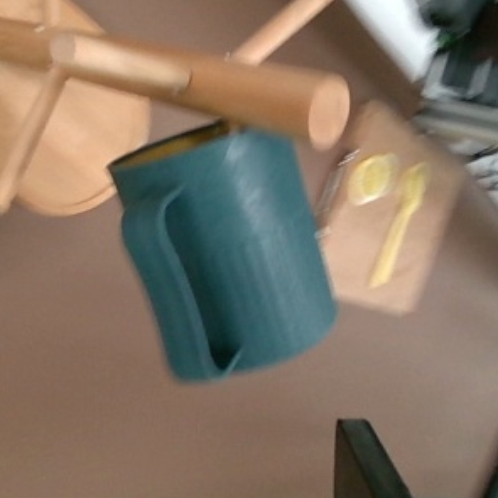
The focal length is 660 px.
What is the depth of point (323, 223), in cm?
76.8
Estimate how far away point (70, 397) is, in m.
0.571
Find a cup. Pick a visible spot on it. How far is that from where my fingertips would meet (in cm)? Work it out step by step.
Where the fingertips would meet: pixel (145, 430), depth ≈ 16.4 cm
Cup: pixel (220, 225), depth ≈ 24.8 cm
Forward = object depth − fingertip depth = 24.8 − 16.4 = 8.4 cm
Right of the fingertips ≈ 2.3 cm
Down from the fingertips ≈ -4.6 cm
Distance = √(forward² + right² + down²) = √(8.4² + 2.3² + (-4.6)²) = 9.8 cm
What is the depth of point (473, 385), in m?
1.382
